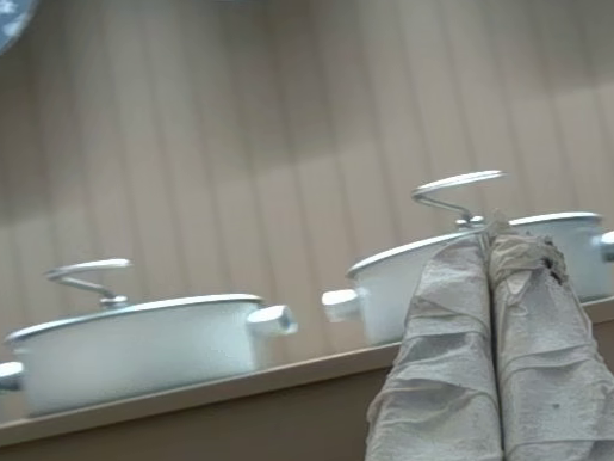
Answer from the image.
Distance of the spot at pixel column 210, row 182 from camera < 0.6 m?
No
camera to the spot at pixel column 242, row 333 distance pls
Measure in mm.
About 1021 mm
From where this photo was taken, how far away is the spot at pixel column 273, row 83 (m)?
About 1.364 m
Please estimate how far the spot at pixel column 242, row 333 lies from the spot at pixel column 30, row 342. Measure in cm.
About 25.4 cm
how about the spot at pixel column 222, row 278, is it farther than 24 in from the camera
Yes
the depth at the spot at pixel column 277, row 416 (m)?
About 0.595 m
